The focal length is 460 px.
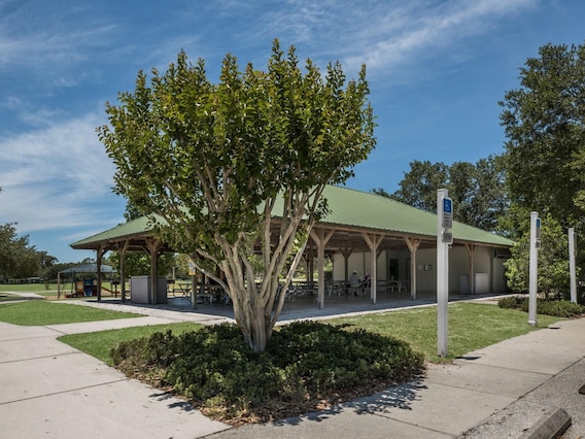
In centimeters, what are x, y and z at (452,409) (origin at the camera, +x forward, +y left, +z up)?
(484, -168, -199)

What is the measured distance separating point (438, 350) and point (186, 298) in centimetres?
1634

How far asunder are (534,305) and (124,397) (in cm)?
1005

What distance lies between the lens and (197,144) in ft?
19.3

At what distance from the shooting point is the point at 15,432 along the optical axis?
4.18 meters

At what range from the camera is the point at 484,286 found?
25161mm

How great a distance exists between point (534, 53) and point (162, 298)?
1888 cm

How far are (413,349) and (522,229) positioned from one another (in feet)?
56.7

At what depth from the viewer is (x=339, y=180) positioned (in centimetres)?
714

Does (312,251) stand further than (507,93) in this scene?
Yes

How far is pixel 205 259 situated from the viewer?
24.8 ft

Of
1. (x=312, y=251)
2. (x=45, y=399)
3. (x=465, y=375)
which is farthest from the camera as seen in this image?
(x=312, y=251)

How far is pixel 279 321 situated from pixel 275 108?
758 cm

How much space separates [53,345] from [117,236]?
29.9 ft

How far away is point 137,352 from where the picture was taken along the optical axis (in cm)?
673

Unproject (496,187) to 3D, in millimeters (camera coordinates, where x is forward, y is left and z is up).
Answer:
(47791, -21167, 3367)

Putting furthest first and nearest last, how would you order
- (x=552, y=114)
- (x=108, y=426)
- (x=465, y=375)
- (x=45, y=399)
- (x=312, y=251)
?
(x=312, y=251) → (x=552, y=114) → (x=465, y=375) → (x=45, y=399) → (x=108, y=426)

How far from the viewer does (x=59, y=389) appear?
5622mm

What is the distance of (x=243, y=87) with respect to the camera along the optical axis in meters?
5.97

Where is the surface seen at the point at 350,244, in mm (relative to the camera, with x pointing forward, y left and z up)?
(25077, -3165, -1373)

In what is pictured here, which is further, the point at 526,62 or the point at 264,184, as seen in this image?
the point at 526,62

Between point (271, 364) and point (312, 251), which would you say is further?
point (312, 251)

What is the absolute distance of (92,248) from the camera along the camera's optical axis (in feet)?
74.1
